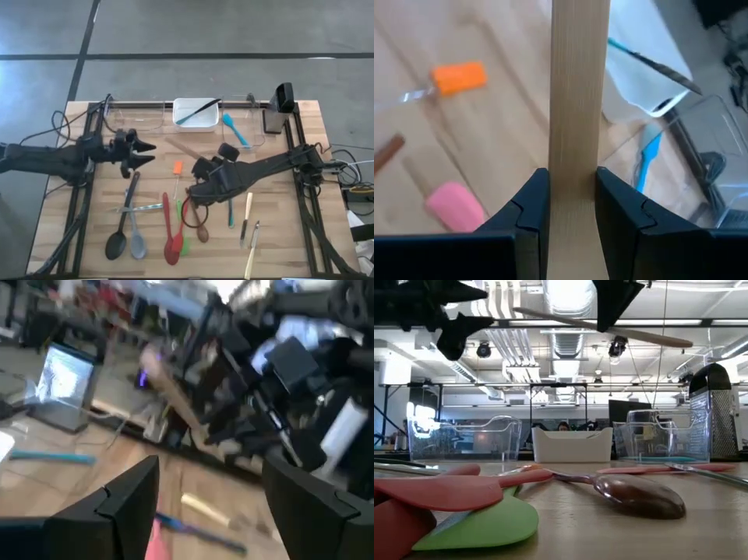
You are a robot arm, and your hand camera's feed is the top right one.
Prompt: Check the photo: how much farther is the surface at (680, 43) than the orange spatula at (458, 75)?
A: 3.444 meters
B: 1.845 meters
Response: B

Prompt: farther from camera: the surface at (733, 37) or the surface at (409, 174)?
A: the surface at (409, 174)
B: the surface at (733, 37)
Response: B

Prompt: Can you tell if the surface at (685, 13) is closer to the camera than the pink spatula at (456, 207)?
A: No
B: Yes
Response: A

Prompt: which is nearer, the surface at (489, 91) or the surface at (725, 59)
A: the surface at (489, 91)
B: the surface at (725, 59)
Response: A

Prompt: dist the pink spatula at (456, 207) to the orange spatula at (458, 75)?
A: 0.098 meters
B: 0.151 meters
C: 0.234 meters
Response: B

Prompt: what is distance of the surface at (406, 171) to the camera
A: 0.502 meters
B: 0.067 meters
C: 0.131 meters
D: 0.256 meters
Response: D

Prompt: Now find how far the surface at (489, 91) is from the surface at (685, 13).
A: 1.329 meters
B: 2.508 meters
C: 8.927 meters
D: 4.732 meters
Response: B

